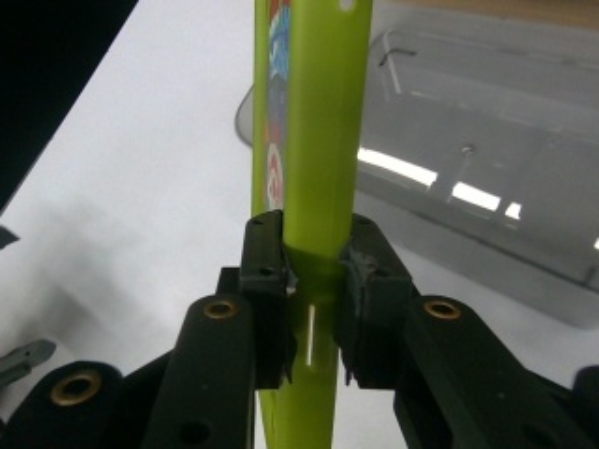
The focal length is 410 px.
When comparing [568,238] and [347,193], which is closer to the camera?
[347,193]

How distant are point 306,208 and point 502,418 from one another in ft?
0.15

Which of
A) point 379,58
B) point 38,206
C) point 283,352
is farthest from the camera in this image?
point 38,206

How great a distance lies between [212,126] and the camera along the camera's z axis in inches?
14.86

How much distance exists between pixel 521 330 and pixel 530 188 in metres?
0.09

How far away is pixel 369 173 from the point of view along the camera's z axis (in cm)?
31.1

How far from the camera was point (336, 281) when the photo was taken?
0.281 ft

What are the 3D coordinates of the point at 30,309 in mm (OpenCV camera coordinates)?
(-268, 85, 384)

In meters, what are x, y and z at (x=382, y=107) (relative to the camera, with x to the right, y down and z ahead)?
(0.065, -0.092, 0.324)

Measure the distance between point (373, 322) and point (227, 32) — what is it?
40.4 centimetres

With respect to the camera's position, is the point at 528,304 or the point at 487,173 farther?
the point at 487,173

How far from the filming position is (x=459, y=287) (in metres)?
0.27

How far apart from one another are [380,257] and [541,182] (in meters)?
0.24

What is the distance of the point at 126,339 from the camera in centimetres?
33.8

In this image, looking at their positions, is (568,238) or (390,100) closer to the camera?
(568,238)

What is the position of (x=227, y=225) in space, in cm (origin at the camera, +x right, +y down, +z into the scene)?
(-6.1, 0.1, 33.9)

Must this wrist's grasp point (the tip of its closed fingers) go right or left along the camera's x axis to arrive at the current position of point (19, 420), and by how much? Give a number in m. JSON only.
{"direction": "left", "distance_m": 0.035}

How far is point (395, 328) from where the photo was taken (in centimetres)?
7.7

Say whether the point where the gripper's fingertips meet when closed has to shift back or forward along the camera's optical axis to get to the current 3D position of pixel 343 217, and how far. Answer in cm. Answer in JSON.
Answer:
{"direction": "back", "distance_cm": 3.0}

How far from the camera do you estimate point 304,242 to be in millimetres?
83

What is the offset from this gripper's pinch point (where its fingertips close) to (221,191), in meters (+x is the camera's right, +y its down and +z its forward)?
(-0.068, -0.035, 0.239)

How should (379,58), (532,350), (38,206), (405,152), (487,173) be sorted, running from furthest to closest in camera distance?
(38,206) → (379,58) → (405,152) → (487,173) → (532,350)

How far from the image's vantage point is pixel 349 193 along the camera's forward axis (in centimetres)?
8.1

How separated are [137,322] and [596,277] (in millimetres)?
327

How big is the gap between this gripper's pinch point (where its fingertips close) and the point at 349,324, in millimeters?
35

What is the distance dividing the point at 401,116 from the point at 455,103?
3.8 cm

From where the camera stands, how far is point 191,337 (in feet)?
0.20
